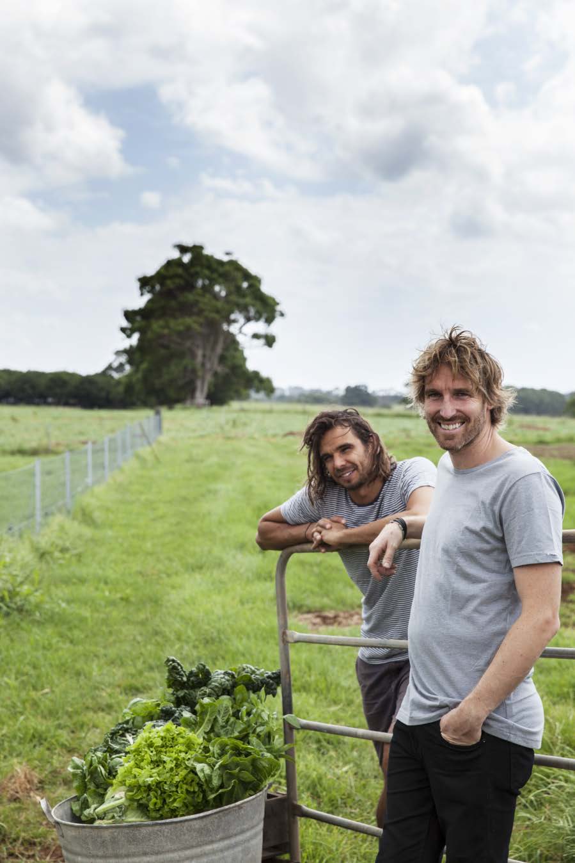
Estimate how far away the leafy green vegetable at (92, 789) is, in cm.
278.5
